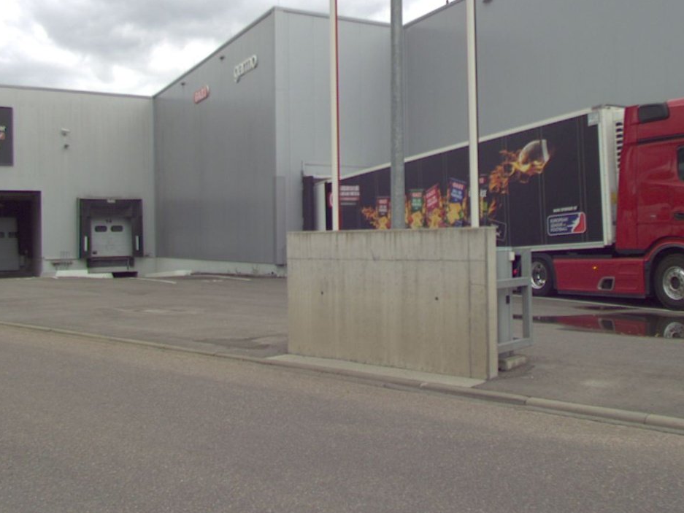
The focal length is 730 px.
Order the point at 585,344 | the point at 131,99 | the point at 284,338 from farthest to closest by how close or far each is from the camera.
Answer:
the point at 131,99, the point at 284,338, the point at 585,344

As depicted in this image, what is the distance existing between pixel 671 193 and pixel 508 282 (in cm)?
791

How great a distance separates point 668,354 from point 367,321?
11.1 feet

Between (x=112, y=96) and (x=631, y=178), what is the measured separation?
108 ft

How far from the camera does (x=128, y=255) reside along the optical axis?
41103 mm

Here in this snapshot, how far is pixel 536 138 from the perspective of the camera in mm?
16428

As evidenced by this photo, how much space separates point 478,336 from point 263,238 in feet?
67.6

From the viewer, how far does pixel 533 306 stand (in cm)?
755

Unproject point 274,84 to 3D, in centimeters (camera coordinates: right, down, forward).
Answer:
(-243, -599, 2576)

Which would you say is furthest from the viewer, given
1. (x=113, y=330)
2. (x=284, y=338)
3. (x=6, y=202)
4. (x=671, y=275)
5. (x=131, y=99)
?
(x=6, y=202)

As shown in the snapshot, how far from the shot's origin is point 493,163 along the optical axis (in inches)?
698

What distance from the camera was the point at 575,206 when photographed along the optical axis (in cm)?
1547

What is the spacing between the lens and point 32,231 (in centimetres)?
4438

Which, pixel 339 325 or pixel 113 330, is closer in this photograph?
pixel 339 325

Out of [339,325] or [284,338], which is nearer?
[339,325]

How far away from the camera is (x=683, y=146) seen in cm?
1365

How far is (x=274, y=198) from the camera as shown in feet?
85.1

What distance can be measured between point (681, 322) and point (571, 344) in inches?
217

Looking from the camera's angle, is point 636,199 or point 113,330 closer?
point 113,330

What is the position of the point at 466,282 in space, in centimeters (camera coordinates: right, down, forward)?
(119, 24, 700)

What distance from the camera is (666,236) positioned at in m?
13.7

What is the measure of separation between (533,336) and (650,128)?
26.4ft

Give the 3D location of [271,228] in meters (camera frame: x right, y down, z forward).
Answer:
(-2.55, -0.98, 26.21)
